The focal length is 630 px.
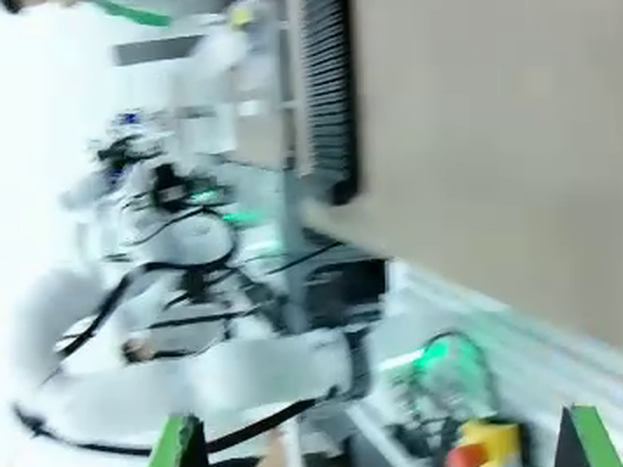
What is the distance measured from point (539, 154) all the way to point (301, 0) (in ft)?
2.167

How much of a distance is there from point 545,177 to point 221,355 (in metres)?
0.632

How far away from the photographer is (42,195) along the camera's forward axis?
500.1cm

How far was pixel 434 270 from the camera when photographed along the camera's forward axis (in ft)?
2.290

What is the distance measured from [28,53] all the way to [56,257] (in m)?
1.747

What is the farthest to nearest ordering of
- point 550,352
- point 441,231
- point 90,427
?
point 90,427 → point 550,352 → point 441,231

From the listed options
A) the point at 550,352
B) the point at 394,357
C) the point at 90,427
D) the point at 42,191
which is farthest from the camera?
the point at 42,191

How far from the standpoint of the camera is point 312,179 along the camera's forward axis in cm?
99.4

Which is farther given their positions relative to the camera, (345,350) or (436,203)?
(345,350)

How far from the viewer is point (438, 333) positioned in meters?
1.020

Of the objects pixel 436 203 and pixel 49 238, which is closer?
pixel 436 203

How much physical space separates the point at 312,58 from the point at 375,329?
46.0cm

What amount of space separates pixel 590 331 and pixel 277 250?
5.597 ft

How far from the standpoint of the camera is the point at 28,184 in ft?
16.202

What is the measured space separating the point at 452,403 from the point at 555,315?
53.6cm

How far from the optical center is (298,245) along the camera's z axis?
212.5 centimetres

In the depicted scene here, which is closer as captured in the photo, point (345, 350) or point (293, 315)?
point (345, 350)

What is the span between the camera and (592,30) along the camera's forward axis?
40.6 cm

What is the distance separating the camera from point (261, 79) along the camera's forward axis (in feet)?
6.744

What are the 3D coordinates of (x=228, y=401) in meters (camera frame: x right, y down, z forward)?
(-0.132, 0.261, 0.952)

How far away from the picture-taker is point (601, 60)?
15.84 inches

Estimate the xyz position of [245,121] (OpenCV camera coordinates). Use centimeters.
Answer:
(-25.4, -42.9, 237.9)

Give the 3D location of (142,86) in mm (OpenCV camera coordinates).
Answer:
(-1453, -1253, 5159)
